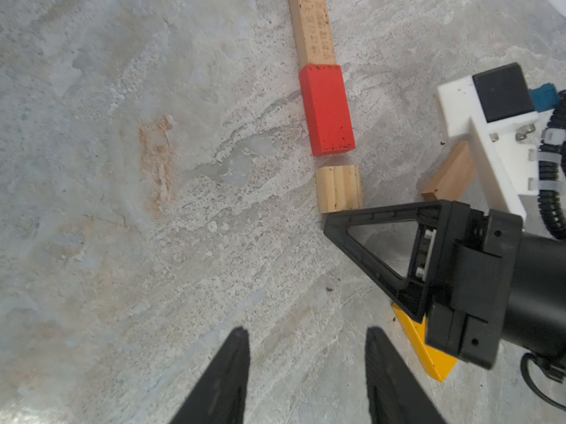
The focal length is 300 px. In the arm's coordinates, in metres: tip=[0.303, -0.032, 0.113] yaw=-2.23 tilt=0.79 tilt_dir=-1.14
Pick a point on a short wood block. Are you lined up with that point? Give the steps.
Short wood block: pixel (451, 180)
Where the gripper would land if lowered vertically: (239, 289)
Offset right in the picture ≈ 0.172 m
Offset up in the picture ≈ 0.072 m
Picture right, in the arm's axes = (cos(yaw), sin(yaw)) = (cos(-2.23), sin(-2.23)) = (-0.612, -0.790)
Picture up, in the arm's axes = (-sin(yaw), cos(yaw)) = (0.790, -0.612)
Move = offset right · picture right + offset up · picture up = 0.172 · (-0.612, -0.790) + 0.072 · (0.790, -0.612) = (-0.048, -0.180) m
Target = tip + move = (0.303, -0.032) + (-0.048, -0.180) = (0.255, -0.212) m
Distance to move = √((-0.048)² + (-0.180)²) = 0.186 m
Lined up (within 0.02 m)? 0.186 ≥ 0.02, so no
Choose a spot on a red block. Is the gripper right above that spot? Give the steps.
Red block: pixel (325, 102)
Where the gripper would land if lowered vertically: (239, 289)
Offset right in the picture ≈ 0.050 m
Offset up in the picture ≈ 0.116 m
Picture right, in the arm's axes = (cos(yaw), sin(yaw)) = (cos(-2.23), sin(-2.23)) = (-0.612, -0.790)
Picture up, in the arm's axes = (-sin(yaw), cos(yaw)) = (0.790, -0.612)
Move = offset right · picture right + offset up · picture up = 0.050 · (-0.612, -0.790) + 0.116 · (0.790, -0.612) = (0.061, -0.110) m
Target = tip + move = (0.303, -0.032) + (0.061, -0.110) = (0.364, -0.142) m
Distance to move = √(0.061² + (-0.110)²) = 0.126 m
Lined up (within 0.02 m)? 0.126 ≥ 0.02, so no
